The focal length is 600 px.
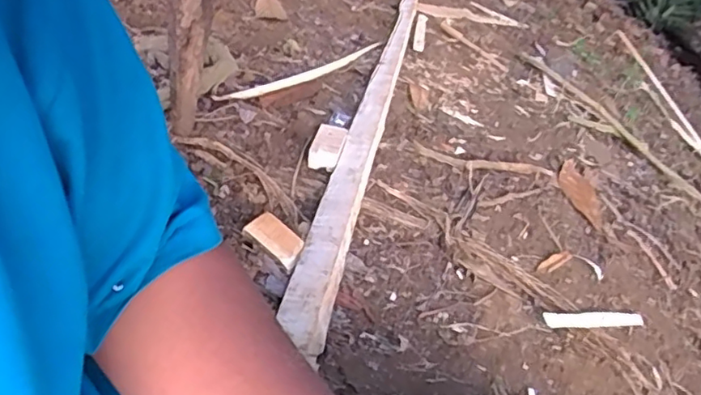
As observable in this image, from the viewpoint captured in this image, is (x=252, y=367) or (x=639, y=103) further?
(x=639, y=103)

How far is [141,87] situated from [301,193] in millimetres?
631

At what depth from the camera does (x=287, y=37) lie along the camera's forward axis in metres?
1.254

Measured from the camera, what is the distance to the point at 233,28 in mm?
1229

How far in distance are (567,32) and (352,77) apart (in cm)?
147.5

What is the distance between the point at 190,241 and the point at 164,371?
0.222 feet

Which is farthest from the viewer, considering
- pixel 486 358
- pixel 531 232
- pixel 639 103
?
pixel 639 103

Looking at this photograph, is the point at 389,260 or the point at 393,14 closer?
the point at 389,260

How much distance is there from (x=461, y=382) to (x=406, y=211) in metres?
0.275

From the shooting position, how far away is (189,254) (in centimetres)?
31.4

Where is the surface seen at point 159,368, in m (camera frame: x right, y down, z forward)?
(-0.091, 0.081, 0.284)

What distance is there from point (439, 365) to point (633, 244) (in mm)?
506

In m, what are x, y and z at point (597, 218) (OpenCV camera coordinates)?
(0.423, 0.037, 1.025)

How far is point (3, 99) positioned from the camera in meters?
0.189

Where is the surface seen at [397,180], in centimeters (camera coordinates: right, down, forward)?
(7.4, -2.8, 95.4)

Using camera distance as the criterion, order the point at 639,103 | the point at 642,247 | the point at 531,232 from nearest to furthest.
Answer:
the point at 531,232
the point at 642,247
the point at 639,103

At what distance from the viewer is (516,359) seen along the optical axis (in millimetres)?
761

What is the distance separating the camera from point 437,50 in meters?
1.376

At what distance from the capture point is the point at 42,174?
0.678 ft

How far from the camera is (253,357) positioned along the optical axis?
11.05 inches

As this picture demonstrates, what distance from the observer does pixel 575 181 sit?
108.6 centimetres

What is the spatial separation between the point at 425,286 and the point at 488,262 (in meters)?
0.109

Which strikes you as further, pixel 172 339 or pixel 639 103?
pixel 639 103
